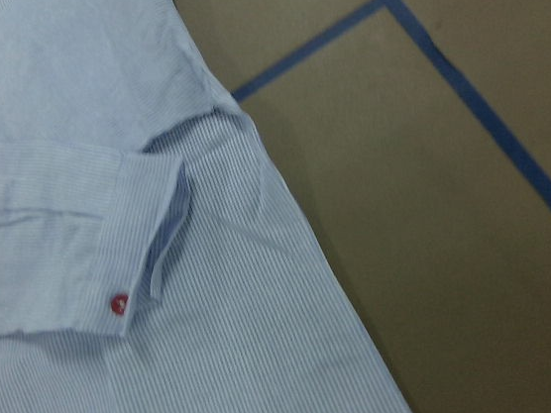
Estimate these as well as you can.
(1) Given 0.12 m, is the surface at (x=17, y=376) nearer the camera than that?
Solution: no
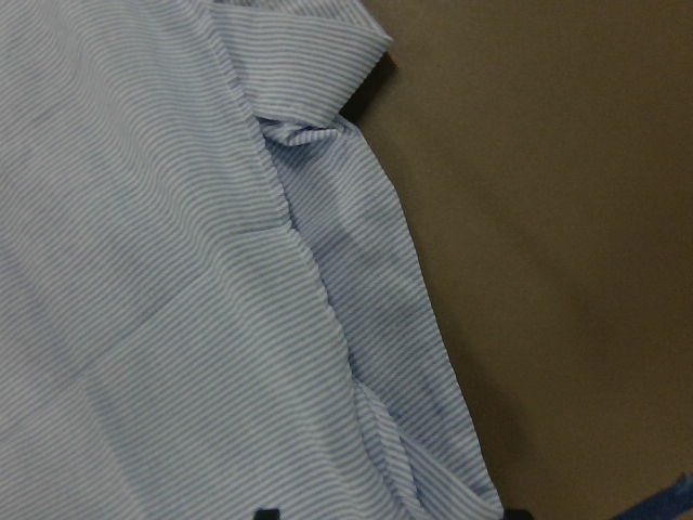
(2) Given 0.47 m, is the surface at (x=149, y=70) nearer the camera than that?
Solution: yes
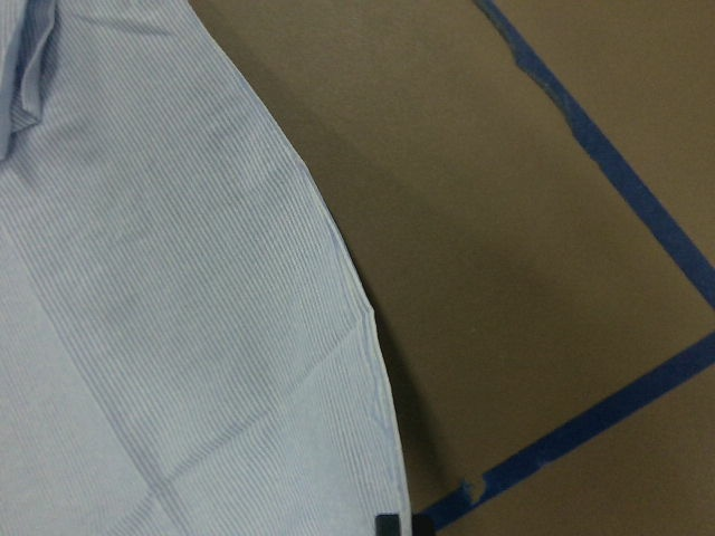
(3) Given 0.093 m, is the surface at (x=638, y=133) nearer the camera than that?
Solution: no
